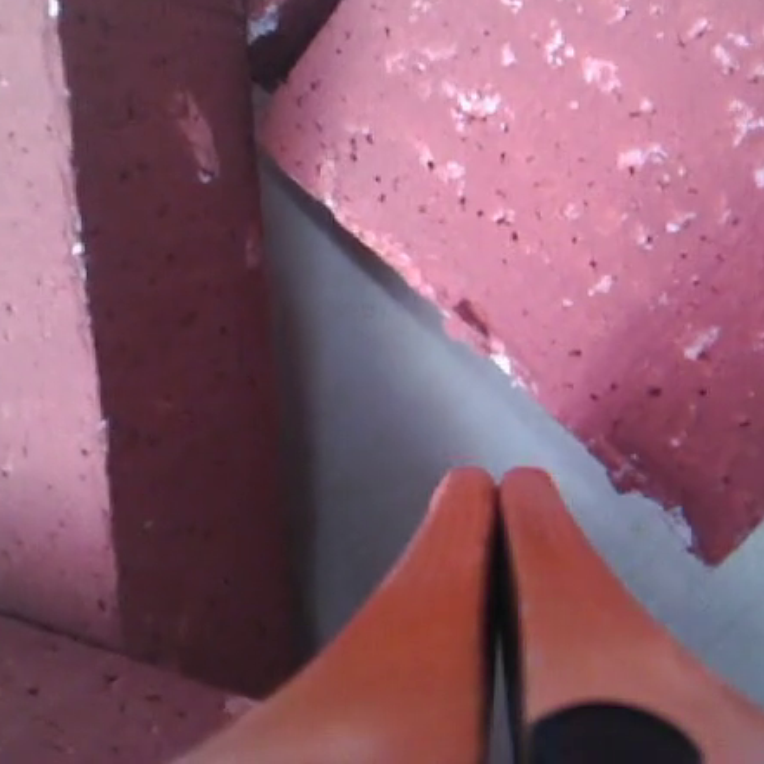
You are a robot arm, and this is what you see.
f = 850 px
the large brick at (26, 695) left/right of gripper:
left
